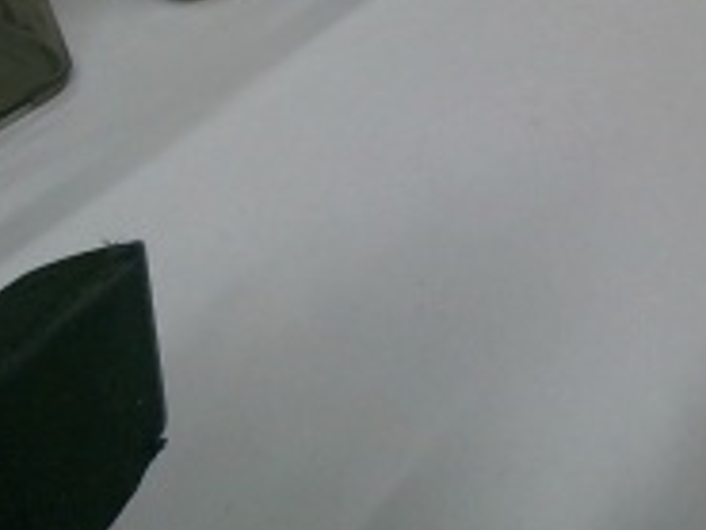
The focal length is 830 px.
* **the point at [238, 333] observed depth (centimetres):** 15.9
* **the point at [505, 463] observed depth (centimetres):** 14.1
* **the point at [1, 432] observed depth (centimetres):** 6.7
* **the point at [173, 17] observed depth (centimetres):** 21.4
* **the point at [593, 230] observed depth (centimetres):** 16.8
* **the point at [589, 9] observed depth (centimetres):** 21.0
